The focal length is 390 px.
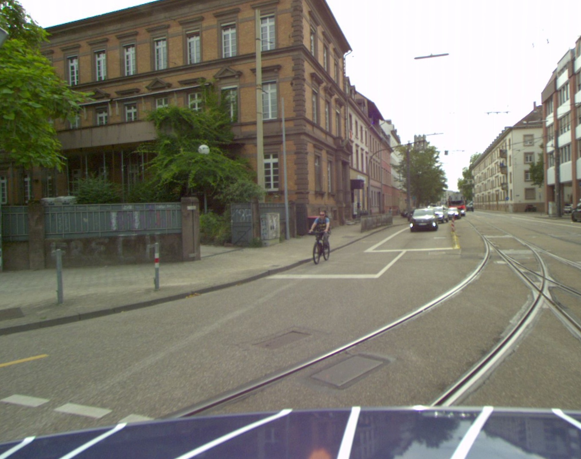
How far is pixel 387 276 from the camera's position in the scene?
33.3 feet

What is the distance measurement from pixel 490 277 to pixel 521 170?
6601 cm

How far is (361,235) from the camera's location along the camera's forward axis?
23.6m

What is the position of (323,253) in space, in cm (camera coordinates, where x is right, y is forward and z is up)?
(121, 1288, -78)

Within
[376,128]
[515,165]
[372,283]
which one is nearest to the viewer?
[372,283]

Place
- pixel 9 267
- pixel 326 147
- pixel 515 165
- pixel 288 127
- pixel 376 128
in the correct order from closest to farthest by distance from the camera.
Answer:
pixel 9 267 → pixel 288 127 → pixel 326 147 → pixel 376 128 → pixel 515 165

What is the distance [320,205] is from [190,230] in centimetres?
1400

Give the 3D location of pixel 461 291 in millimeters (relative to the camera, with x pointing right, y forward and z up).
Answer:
(3549, 7616, -1271)

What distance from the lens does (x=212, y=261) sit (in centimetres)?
1369

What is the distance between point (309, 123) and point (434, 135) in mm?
17811

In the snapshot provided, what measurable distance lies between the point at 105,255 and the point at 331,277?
21.3 ft

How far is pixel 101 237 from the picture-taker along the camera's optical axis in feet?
39.7

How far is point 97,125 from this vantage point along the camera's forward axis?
30837mm

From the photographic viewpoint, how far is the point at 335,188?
2928 centimetres

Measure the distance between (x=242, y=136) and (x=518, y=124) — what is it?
59.3m

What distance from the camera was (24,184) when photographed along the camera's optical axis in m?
30.4

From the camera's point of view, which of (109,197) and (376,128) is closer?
(109,197)

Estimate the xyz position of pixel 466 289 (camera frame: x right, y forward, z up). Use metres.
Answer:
(3.68, 7.65, -1.26)

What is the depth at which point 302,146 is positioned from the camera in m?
22.8

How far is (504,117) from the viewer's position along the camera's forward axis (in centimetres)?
1453

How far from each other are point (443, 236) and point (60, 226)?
18.1 m

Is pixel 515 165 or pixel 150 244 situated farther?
pixel 515 165

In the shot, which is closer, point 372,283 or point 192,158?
point 372,283
